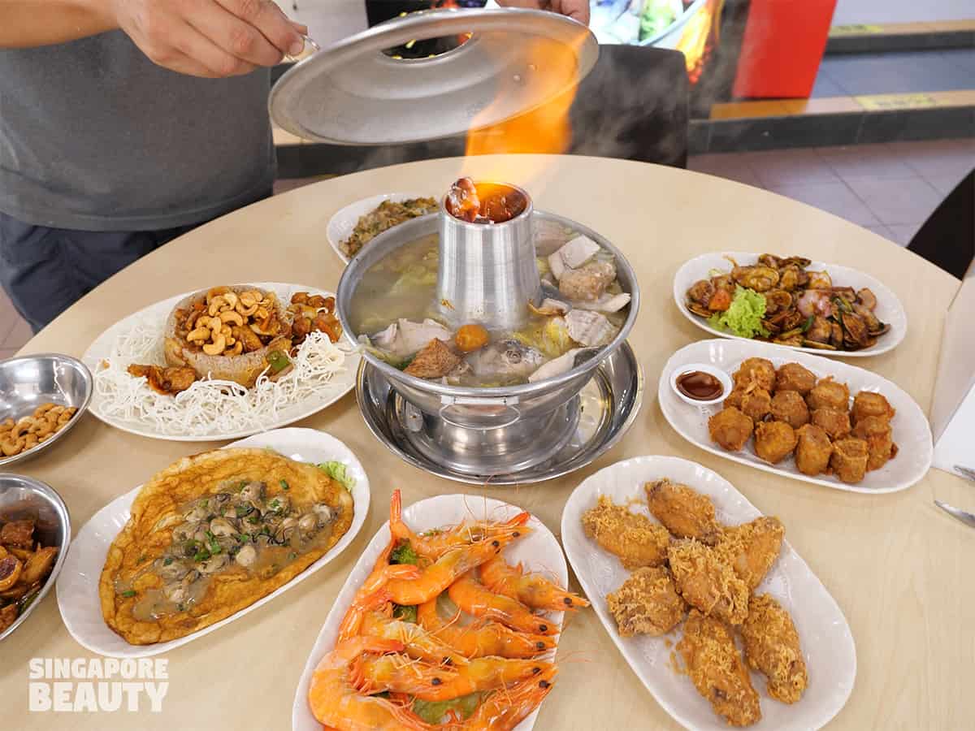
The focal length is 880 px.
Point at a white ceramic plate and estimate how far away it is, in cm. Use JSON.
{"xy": [116, 520], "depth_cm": 77.5}
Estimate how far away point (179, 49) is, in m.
0.748
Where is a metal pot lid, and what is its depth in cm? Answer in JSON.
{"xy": [433, 84], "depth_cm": 85.6}
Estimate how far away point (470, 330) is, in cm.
82.7
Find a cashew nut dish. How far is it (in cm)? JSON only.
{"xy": [220, 361], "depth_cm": 93.6}
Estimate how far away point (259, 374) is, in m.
0.951
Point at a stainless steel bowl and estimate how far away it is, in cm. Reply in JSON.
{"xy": [482, 398], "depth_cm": 72.2}
